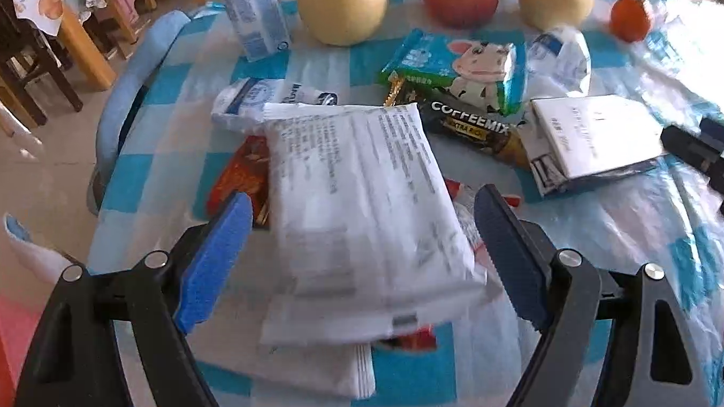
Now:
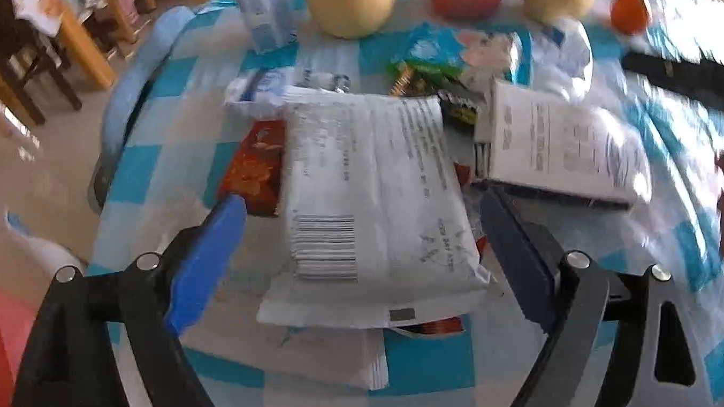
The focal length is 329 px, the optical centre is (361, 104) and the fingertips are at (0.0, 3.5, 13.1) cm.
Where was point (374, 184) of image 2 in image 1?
[362, 195]
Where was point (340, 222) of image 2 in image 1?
[332, 233]
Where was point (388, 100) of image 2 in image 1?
[370, 111]
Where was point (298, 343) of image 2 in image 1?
[286, 352]
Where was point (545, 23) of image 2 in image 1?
[541, 30]
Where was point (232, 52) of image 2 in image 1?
[224, 59]
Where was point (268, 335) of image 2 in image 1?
[258, 344]
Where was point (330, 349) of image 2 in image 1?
[317, 359]
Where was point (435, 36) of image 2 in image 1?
[428, 44]
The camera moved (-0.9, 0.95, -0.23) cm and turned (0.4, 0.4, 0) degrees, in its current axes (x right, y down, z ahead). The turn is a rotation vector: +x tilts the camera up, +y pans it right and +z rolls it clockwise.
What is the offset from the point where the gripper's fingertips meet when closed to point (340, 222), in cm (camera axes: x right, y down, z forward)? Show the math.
Match in image 1: (332, 233)
Lens distortion: too large to triangulate
Depth by eye: about 12.8 cm
Right of the camera: about -0.9 cm
Down from the camera: about 4.8 cm
From the fingertips = (right, down, depth) - fingertips = (-0.9, 4.8, 12.8) - (0.0, 3.5, 13.1) = (-0.9, 1.3, -0.3) cm
Between the fingers? maybe
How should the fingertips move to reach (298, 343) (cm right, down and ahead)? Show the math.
Match in image 1: (286, 352)
Lens distortion: too large to triangulate
Depth by eye: about 13.0 cm
Right of the camera: about -3.1 cm
Down from the camera: about 12.0 cm
From the fingertips = (right, down, depth) - fingertips = (-3.1, 12.0, 13.0) - (0.0, 3.5, 13.1) = (-3.1, 8.5, -0.1) cm
Between the fingers? no
